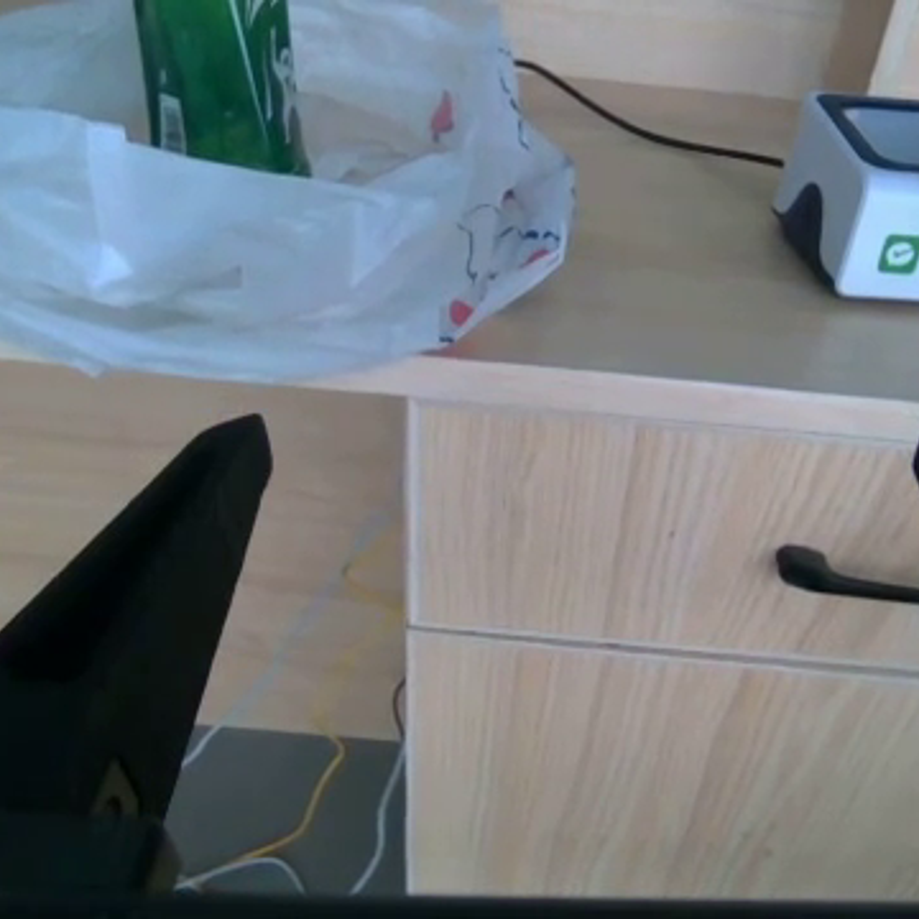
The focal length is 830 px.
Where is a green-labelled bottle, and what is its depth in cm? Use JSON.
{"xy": [218, 59], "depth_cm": 32.7}
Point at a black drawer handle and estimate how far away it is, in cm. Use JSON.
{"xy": [807, 573], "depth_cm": 36.3}
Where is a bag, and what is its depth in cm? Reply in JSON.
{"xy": [134, 256], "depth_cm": 20.3}
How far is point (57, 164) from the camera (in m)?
0.18
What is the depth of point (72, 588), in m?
0.09
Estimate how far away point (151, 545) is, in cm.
9.3
